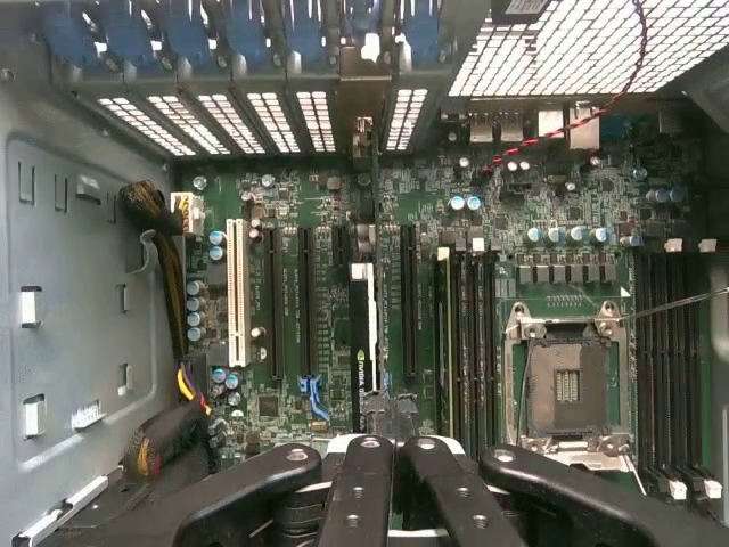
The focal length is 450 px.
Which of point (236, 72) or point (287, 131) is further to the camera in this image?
point (287, 131)

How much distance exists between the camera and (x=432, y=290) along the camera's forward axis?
27.2 cm

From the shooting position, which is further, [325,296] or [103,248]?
[325,296]

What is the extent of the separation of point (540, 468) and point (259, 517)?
0.202 feet

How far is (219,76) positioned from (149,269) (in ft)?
0.388

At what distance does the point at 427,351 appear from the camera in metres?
0.272

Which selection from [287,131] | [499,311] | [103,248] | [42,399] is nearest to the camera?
[42,399]

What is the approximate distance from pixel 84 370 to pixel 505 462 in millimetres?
169

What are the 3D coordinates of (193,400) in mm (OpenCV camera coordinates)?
(-85, 60, 222)

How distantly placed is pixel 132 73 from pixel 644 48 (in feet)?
0.654

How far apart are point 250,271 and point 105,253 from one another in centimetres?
8.6

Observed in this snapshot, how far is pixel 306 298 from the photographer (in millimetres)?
272

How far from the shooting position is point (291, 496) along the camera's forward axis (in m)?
0.095

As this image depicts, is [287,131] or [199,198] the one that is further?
[199,198]

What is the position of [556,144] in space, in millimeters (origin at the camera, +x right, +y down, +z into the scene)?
(111, -77, 256)

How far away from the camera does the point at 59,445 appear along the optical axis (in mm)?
167

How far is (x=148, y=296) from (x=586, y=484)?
22.2 cm

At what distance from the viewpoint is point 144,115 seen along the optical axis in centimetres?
19.7

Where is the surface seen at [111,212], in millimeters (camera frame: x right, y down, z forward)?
(-117, -31, 207)

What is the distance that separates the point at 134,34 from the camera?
0.492ft

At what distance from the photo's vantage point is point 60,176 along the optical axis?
17.2 centimetres

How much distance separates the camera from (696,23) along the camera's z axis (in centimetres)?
17.2

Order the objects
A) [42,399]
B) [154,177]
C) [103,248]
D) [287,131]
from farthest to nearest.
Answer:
[154,177], [287,131], [103,248], [42,399]
